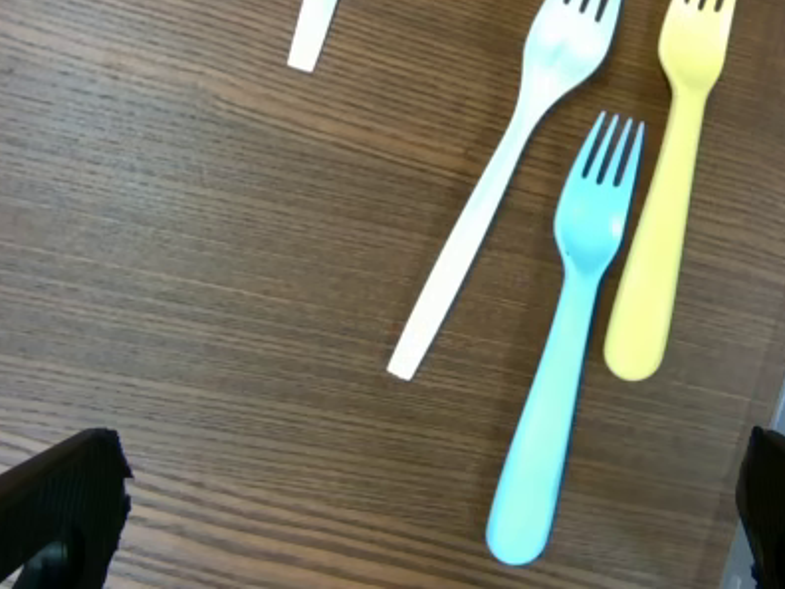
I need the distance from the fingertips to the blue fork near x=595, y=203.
15.2 centimeters.

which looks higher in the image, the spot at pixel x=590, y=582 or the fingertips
The fingertips.

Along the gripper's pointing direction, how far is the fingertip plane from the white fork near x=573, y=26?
15.8 centimeters.

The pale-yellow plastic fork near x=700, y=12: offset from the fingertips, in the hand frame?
9.7 centimeters to the right; 4.2 centimeters up; 17.4 centimeters forward.

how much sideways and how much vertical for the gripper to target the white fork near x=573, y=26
4.8 centimeters to the right; 3.9 centimeters up.

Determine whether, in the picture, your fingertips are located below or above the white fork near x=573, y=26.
Below.

